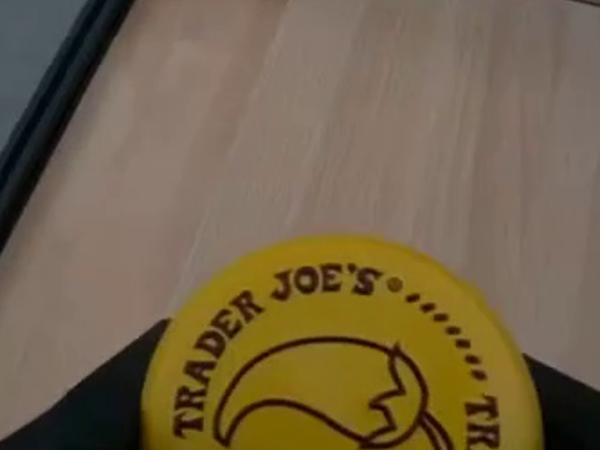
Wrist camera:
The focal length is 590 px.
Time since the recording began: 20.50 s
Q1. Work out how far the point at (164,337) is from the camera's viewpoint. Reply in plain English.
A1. Its depth is about 7.2 centimeters.

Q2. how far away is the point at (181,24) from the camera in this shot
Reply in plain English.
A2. It's roughly 41.2 centimeters from the lens.

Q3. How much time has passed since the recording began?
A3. 20.50 s have passed since the recording began.

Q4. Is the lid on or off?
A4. The lid appears to be on, though what is beneath it can't be seen.

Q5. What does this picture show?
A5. A round yellow Trader Joe's lid with a pepper drawn on it is seen close up between dark gripper fingers, above a light wooden surface.

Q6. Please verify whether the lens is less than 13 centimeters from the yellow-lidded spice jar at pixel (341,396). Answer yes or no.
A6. yes

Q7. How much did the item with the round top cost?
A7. I can't tell its price from the photo.

